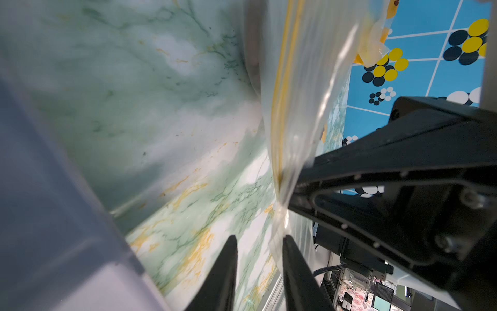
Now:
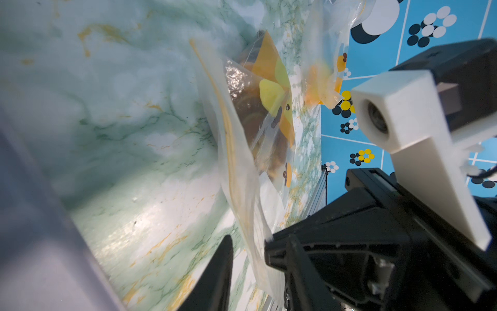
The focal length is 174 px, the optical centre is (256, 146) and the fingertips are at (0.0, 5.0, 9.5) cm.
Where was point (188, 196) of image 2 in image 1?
[209, 136]
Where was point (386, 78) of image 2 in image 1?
out of view
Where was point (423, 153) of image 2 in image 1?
out of view
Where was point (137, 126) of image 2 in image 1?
[144, 16]
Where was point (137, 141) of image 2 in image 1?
[144, 39]
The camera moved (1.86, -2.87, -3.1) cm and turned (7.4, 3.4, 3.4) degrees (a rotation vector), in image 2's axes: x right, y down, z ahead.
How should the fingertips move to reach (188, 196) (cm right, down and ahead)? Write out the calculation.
Match in image 1: (209, 136)
Lens distortion: small, but non-square pixels can throw off triangulation
Estimated depth: about 14.7 cm
Right of the camera: about -5.8 cm
Down from the camera: about 3.9 cm
From the fingertips = (right, down, depth) - fingertips = (-5.8, 3.9, 14.7) - (0.0, 5.0, 9.5) = (-5.8, -1.1, 5.2) cm
If I closed now, would that point be between the fingertips? no
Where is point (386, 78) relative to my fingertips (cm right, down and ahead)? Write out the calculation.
Match in image 1: out of view, so can't triangulate
Estimated depth: about 8.9 cm
Right of the camera: about 6.6 cm
Down from the camera: about -3.2 cm
From the fingertips = (right, down, depth) - fingertips = (6.6, -3.2, 8.9) - (0.0, 5.0, 9.5) = (6.6, -8.2, -0.6) cm
If I closed now, would that point be between the fingertips? no
